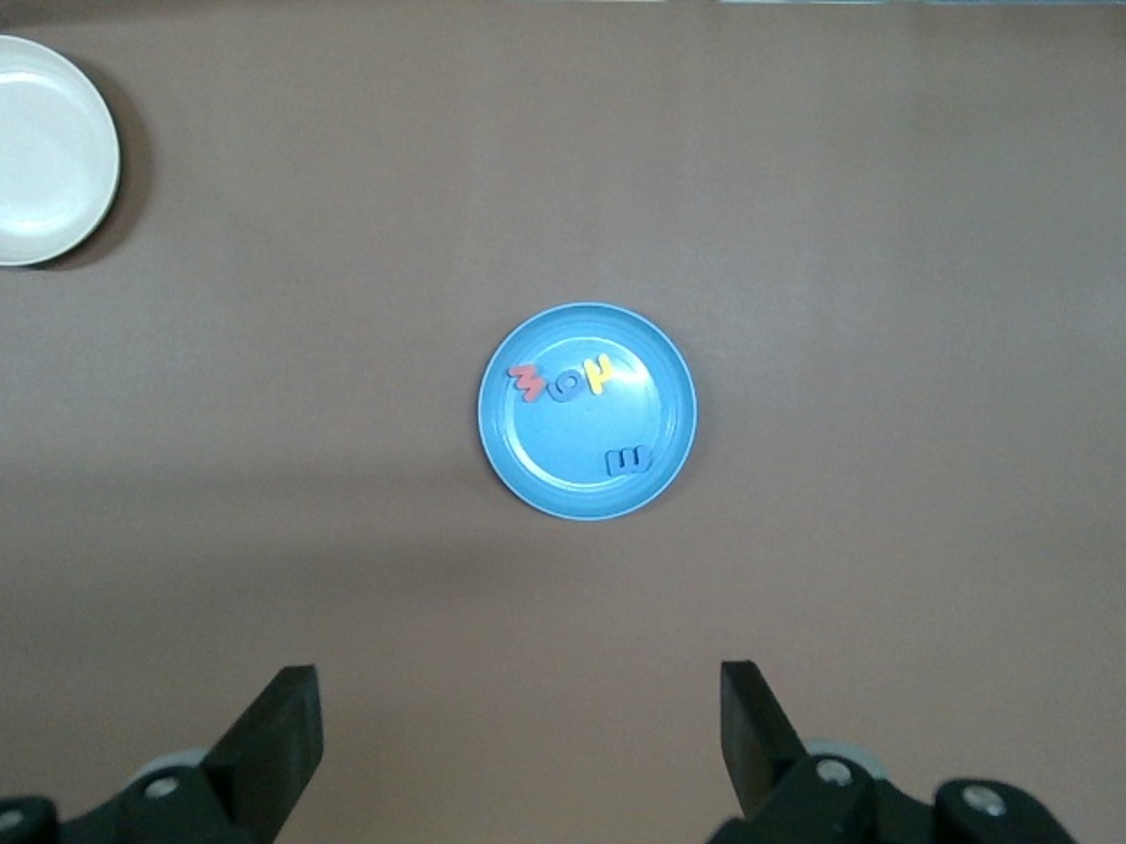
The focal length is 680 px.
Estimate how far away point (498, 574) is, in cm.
64.5
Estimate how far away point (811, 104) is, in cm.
62.1
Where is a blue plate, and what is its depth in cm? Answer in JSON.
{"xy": [546, 466], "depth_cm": 63.3}
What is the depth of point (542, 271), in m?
0.630
